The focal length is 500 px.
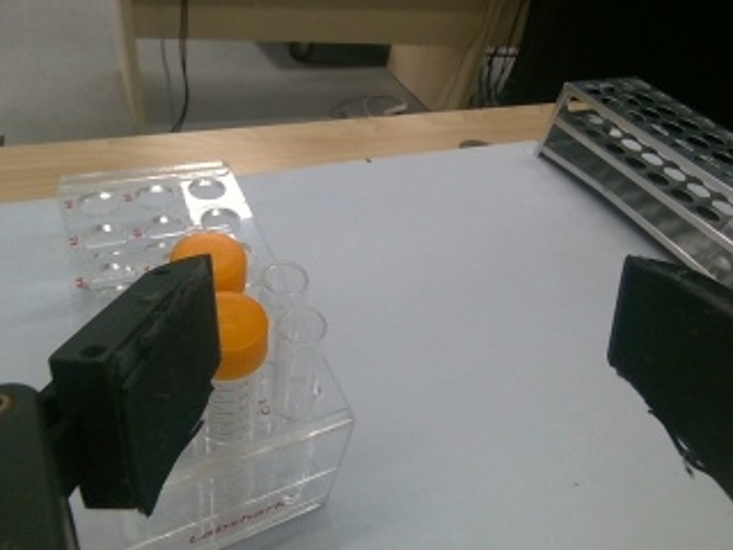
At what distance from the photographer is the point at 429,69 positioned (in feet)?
6.647

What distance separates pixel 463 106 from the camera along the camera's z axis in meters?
1.904

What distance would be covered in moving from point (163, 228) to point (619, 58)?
1.319 m

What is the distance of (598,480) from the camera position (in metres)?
0.247

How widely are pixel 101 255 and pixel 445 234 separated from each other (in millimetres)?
236

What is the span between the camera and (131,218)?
21.6 centimetres

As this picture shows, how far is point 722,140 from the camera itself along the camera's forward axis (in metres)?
0.401

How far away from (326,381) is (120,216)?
0.390 feet

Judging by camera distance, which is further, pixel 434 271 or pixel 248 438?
pixel 434 271

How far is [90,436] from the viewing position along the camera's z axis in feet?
0.215

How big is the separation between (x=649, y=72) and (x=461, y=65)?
79.9 centimetres

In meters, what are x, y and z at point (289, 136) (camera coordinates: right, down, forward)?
(-0.072, -0.129, 0.463)

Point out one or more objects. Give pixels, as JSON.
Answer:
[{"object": "clear acrylic rack", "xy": [287, 457]}]

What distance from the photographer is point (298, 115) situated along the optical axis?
1846mm

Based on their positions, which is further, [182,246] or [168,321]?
[182,246]

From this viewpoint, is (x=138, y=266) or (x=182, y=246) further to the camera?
(x=138, y=266)

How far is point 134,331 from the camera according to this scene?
0.228ft

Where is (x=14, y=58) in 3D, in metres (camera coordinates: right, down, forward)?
(-1.274, -0.784, 1.779)
